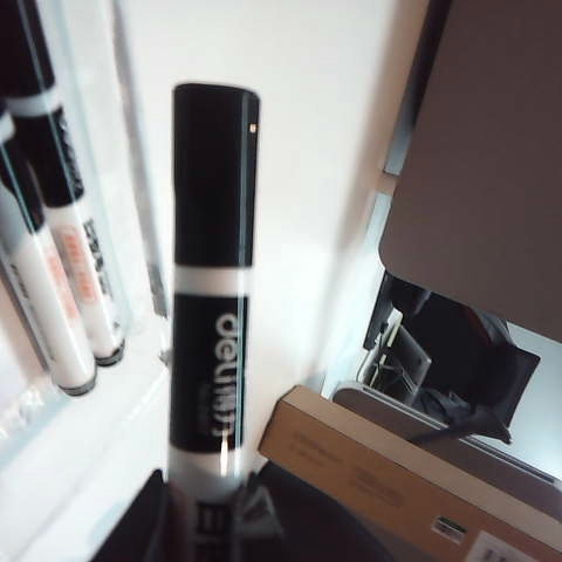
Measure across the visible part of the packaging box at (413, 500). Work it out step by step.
Physical span ≈ 8.8 cm
Endpoints: (394, 537), (436, 458)
Span in pixels = √((436 − 394)² + (537 − 458)²) = 89 px
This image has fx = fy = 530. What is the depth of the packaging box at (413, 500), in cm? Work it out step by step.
Depth = focal length × physical span / span in pixels = 530 × 8.8 / 89 = 52.4 cm
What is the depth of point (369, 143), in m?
0.488
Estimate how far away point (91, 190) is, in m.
0.161
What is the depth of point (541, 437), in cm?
302.6
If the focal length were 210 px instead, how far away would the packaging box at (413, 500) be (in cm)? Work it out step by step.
Depth = focal length × physical span / span in pixels = 210 × 8.8 / 89 = 20.8 cm
